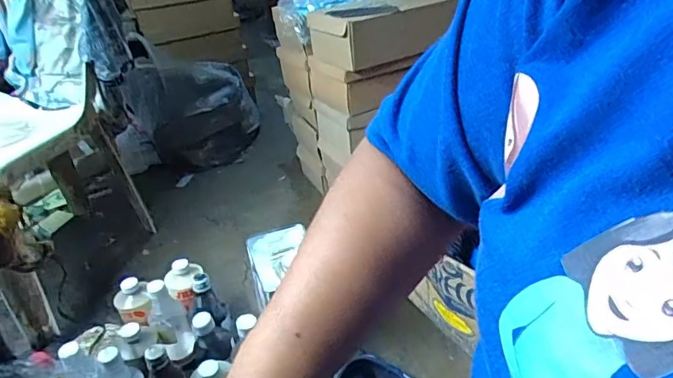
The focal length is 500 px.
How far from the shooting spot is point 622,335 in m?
0.146

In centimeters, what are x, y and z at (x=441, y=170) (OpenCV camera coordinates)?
(6.1, -1.1, 29.0)

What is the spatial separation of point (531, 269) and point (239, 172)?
4.739ft

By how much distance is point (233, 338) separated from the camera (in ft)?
2.739

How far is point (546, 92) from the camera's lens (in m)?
0.188

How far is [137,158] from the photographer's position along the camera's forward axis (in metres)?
1.548

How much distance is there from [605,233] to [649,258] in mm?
15

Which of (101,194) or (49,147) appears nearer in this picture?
(49,147)

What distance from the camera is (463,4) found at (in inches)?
10.01

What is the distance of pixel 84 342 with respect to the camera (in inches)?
33.40

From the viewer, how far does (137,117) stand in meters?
1.575

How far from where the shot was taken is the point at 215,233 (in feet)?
4.157

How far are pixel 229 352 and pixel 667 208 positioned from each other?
76.1cm

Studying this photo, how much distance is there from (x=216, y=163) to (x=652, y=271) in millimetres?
1521

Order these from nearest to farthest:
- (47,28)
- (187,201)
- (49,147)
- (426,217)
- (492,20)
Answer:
(492,20) → (426,217) → (49,147) → (47,28) → (187,201)

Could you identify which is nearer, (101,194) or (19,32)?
(19,32)

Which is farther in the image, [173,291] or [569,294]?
[173,291]

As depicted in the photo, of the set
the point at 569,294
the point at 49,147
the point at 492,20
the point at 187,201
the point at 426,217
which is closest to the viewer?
the point at 569,294

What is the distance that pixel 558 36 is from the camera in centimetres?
18.5

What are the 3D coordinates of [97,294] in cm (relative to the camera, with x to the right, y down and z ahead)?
(-52.5, 23.1, 108.6)

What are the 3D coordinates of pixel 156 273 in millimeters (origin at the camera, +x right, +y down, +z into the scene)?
(-428, 201, 1182)

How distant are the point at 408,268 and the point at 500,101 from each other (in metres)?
0.130

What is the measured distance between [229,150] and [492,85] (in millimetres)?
1443
